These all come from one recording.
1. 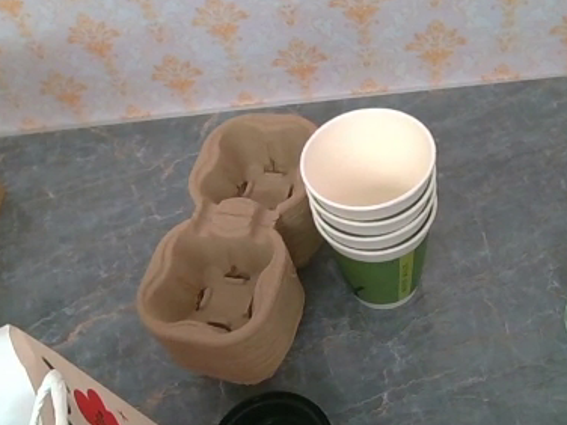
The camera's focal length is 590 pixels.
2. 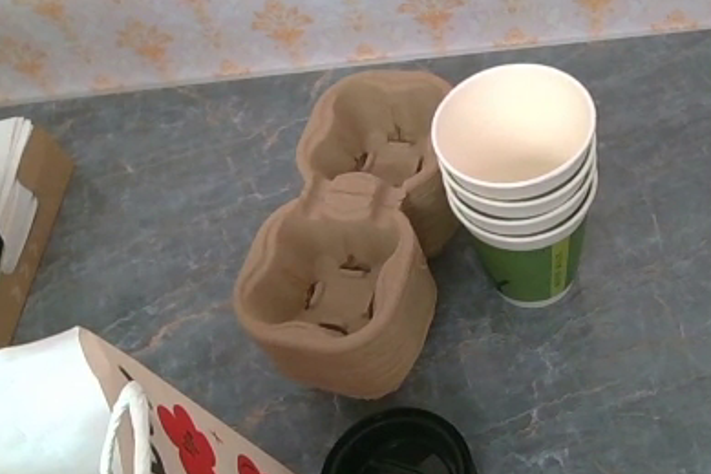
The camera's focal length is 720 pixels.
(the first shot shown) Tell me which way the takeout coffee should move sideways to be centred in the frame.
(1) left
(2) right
1
